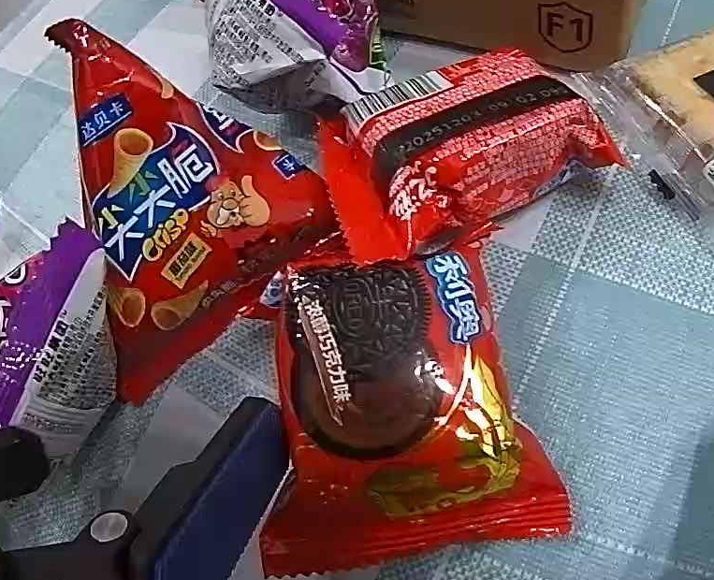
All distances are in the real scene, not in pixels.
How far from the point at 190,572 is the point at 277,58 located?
0.117m

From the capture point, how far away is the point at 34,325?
0.114 metres

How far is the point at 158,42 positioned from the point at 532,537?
259 millimetres

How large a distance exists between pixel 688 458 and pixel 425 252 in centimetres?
7.6

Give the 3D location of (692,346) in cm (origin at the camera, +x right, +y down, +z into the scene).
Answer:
(7.9, 1.5, 12.0)

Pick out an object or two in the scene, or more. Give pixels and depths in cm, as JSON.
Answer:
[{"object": "red cookie pack", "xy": [396, 403], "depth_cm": 10.5}, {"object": "red crisp bag", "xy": [190, 207], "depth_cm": 13.4}, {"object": "purple-and-white packet", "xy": [284, 20], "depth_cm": 13.4}]

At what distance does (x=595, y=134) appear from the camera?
0.124 meters

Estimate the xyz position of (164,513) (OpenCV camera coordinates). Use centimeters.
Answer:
(-3.1, 3.4, 8.1)

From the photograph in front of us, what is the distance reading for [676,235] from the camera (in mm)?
134

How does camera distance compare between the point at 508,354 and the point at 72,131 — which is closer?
the point at 508,354

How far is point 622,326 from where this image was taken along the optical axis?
128 mm

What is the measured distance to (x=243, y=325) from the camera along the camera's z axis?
15.8cm

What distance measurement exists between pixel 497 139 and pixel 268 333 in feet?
0.257

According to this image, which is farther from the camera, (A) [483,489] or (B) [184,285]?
(B) [184,285]

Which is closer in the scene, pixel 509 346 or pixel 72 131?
pixel 509 346

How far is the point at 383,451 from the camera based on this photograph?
0.104 meters

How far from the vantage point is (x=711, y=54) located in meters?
0.142

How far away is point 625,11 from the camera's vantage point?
0.137m
